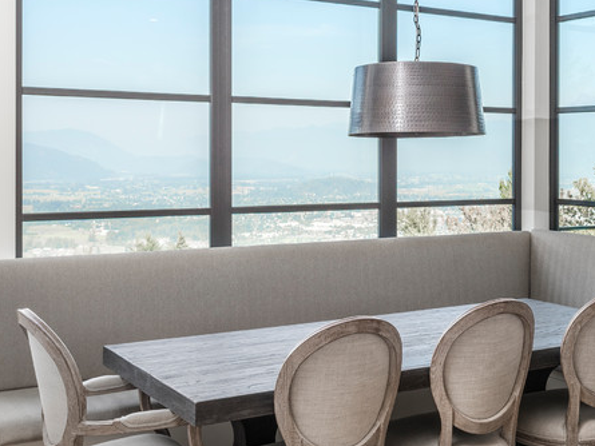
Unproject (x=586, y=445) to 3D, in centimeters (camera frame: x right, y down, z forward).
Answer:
(103, 80, 307)

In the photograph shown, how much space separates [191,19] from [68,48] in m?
0.57

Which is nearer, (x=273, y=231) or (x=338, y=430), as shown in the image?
(x=338, y=430)

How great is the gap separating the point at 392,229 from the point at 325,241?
1.48 feet

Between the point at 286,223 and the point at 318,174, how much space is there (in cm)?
31

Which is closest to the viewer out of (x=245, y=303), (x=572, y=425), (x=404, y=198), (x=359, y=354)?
(x=359, y=354)

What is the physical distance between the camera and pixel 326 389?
2.56 metres

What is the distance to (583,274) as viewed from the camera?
4.46 meters

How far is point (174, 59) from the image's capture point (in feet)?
13.8

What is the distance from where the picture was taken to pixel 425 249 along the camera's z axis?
14.8 ft

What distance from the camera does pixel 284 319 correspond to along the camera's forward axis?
4.15 m

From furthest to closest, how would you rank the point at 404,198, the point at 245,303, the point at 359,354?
1. the point at 404,198
2. the point at 245,303
3. the point at 359,354

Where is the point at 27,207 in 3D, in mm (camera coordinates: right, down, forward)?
(-1126, -67, 3974)

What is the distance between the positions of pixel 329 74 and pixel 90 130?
4.03 feet

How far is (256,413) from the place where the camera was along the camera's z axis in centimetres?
259

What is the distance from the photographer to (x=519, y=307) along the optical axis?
2.78 meters

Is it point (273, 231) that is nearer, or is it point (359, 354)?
point (359, 354)

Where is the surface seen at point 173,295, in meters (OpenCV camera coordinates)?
(-0.52, 0.31, 3.93)

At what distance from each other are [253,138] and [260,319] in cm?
91

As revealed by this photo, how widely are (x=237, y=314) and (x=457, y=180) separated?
1.65 metres

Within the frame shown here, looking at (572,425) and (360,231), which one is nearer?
(572,425)

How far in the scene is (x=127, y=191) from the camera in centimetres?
414

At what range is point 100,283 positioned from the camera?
3.81 meters
